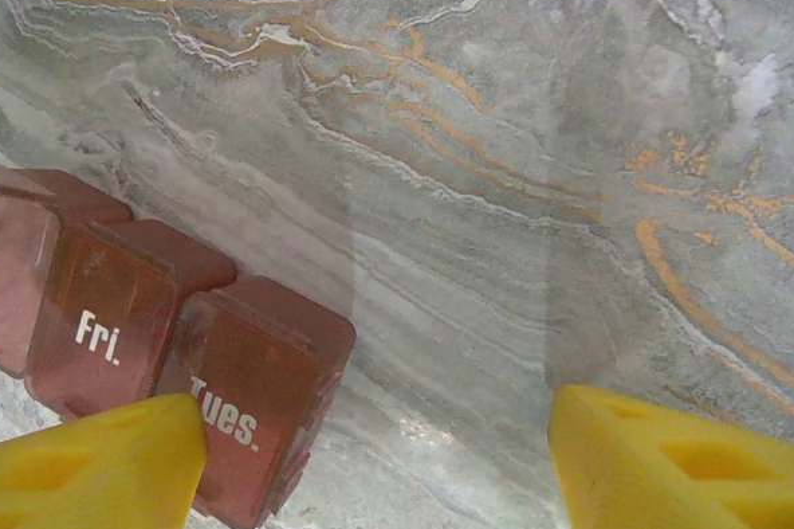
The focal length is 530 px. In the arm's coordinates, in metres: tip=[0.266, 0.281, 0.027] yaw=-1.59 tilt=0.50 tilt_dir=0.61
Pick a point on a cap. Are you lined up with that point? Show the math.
Cap: pixel (20, 208)
Where the gripper would land: (394, 389)
Offset right in the picture ≈ -0.064 m
Offset up in the picture ≈ 0.038 m
Picture right, in the arm's axes = (cos(yaw), sin(yaw)) = (cos(-1.59), sin(-1.59)) = (-0.019, -1.000)
Picture up, in the arm's axes = (-sin(yaw), cos(yaw)) = (1.000, -0.019)
Move = offset right · picture right + offset up · picture up = -0.064 · (-0.019, -1.000) + 0.038 · (1.000, -0.019) = (0.039, 0.063) m
Target = tip + move = (0.266, 0.281) + (0.039, 0.063) = (0.305, 0.344) m
Length of the move = √(0.039² + 0.063²) = 0.074 m
Lined up (within 0.02 m)? 0.074 ≥ 0.02, so no
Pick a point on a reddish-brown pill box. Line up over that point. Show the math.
Reddish-brown pill box: pixel (258, 351)
Where the gripper would land: (394, 389)
Offset right in the picture ≈ -0.018 m
Offset up in the picture ≈ 0.013 m
Picture right, in the arm's axes = (cos(yaw), sin(yaw)) = (cos(-1.59), sin(-1.59)) = (-0.019, -1.000)
Picture up, in the arm's axes = (-sin(yaw), cos(yaw)) = (1.000, -0.019)
Move = offset right · picture right + offset up · picture up = -0.018 · (-0.019, -1.000) + 0.013 · (1.000, -0.019) = (0.013, 0.018) m
Target = tip + move = (0.266, 0.281) + (0.013, 0.018) = (0.279, 0.299) m
Length of the move = √(0.013² + 0.018²) = 0.022 m
Lined up before the move (within 0.02 m)? 0.022 ≥ 0.02, so no
